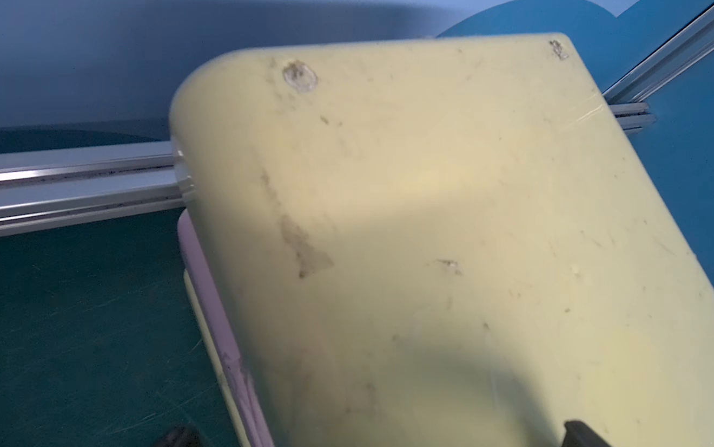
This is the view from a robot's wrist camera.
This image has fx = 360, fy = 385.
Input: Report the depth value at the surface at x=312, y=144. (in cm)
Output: about 9.9 cm
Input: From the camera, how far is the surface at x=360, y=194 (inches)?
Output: about 3.9 in
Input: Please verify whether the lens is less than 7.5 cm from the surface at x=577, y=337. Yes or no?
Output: no
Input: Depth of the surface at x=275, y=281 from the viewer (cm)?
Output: about 8.8 cm
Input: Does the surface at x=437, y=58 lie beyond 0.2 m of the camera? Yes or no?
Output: no
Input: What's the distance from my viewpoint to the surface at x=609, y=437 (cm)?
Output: about 10.3 cm
